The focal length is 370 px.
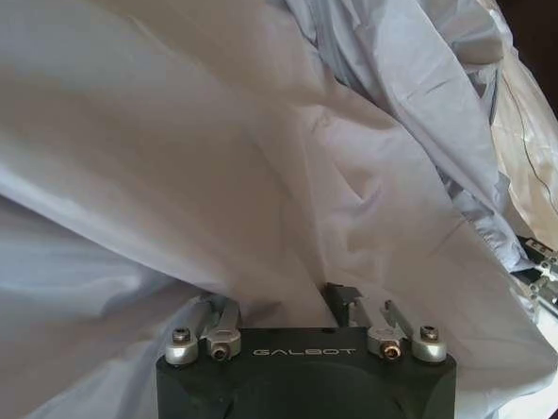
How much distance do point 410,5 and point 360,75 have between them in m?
0.074

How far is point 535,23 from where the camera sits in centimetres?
155.8

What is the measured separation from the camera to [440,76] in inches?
14.38

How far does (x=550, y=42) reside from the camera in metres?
1.514

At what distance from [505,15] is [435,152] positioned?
1700 millimetres

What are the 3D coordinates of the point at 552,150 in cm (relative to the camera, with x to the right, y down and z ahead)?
(61.4, -13.2, 83.6)

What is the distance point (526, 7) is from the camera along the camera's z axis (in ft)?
5.214

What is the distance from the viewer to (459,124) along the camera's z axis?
38.0 cm

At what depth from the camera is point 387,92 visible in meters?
0.365

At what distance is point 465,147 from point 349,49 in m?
0.156

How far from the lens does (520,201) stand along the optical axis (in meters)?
0.630

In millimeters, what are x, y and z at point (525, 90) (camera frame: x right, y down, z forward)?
(574, -278, 868)

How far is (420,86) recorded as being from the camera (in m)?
0.367

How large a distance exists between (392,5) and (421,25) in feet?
0.112

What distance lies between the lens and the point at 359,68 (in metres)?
0.367

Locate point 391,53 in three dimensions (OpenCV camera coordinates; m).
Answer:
(0.107, -0.149, 0.355)

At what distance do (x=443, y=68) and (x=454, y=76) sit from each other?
1.5 centimetres

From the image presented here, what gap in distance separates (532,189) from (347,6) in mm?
551
